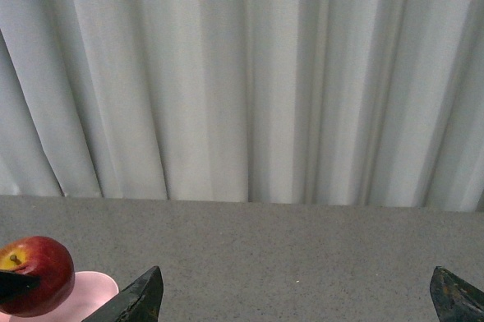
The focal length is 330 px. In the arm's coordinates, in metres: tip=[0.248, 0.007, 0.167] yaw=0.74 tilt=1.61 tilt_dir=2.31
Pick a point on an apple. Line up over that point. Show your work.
Apple: pixel (38, 272)
Where the gripper would land: below the picture
Offset right in the picture: about -0.214 m
Offset up in the picture: about 0.150 m
Picture right, in the arm's axes = (cos(yaw), sin(yaw)) = (cos(0.74), sin(0.74)) = (0.738, 0.674)
Picture up, in the arm's axes = (-sin(yaw), cos(yaw)) = (-0.674, 0.738)
Move = offset right * picture right + offset up * picture up = -0.214 * (0.738, 0.674) + 0.150 * (-0.674, 0.738) = (-0.259, -0.034) m
Target = tip + move = (0.248, 0.007) + (-0.259, -0.034) = (-0.011, -0.027) m
Distance to move = sqrt((-0.259)^2 + (-0.034)^2) = 0.261 m
Lined up already (within 0.02 m)? 0.261 >= 0.02, so no
